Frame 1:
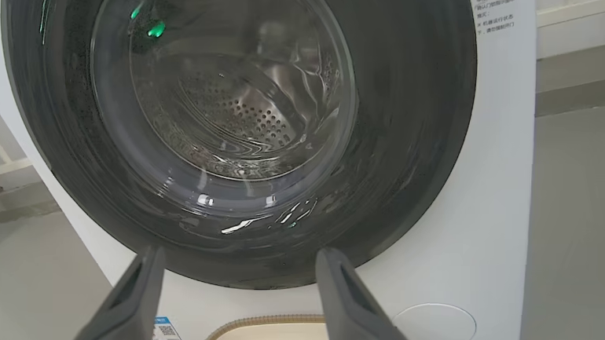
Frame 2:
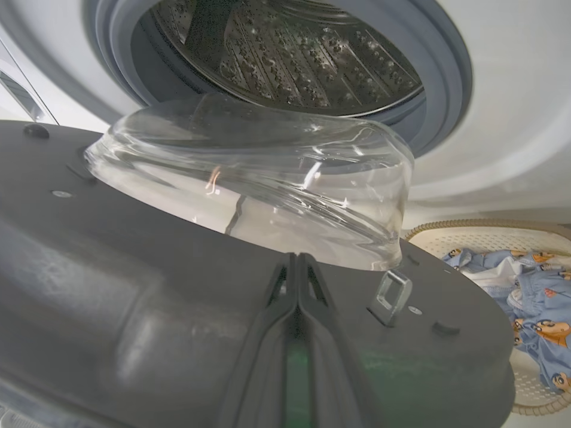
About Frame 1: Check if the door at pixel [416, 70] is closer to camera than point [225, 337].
yes
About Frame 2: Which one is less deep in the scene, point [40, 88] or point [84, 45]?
That would be point [84, 45].
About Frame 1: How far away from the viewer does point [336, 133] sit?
Its depth is about 0.426 m.
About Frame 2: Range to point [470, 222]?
I'd estimate 0.464 m.
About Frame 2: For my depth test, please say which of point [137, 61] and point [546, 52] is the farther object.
Point [137, 61] is further.
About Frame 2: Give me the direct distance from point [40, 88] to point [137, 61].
Looks like 0.128 m.
